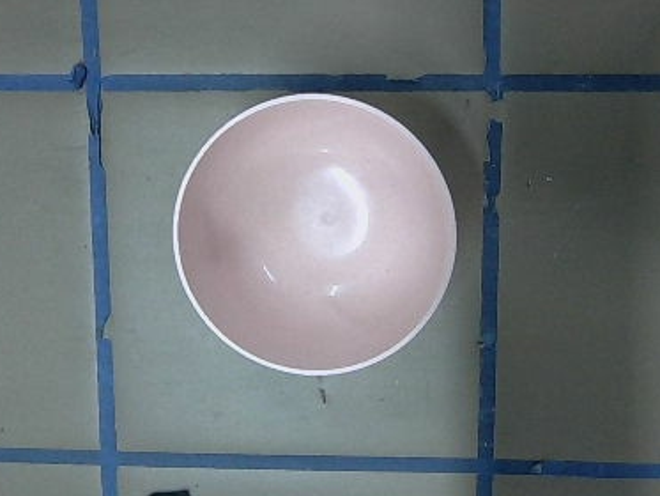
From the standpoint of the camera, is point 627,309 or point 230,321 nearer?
point 230,321

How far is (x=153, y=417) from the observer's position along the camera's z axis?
52.8 centimetres

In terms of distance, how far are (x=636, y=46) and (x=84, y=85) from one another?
324mm

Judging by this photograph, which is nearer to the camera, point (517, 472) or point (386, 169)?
point (386, 169)

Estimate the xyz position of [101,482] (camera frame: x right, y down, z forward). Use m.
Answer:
(-0.145, 0.150, 0.540)

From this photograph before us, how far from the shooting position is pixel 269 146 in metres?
0.47

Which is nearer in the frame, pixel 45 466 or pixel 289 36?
pixel 289 36

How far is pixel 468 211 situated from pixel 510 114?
0.205 ft

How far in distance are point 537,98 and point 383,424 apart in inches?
8.66

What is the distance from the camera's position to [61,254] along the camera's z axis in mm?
514

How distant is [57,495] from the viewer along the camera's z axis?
1.788ft

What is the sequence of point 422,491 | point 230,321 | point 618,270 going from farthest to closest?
point 422,491, point 618,270, point 230,321

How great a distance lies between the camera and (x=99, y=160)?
501mm

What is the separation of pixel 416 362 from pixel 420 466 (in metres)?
0.07

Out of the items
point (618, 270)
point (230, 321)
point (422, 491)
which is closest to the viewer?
point (230, 321)

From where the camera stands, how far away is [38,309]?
1.713 ft

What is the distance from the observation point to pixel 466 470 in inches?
20.22

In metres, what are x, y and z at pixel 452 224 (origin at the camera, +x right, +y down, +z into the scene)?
(0.062, -0.012, 0.415)

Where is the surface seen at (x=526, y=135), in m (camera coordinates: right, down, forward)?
(0.115, -0.066, 0.472)

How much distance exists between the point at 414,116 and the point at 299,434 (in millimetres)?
211

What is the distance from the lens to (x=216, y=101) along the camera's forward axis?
1.598 ft

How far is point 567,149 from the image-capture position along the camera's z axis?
0.47 m

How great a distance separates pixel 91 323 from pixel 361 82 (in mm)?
224
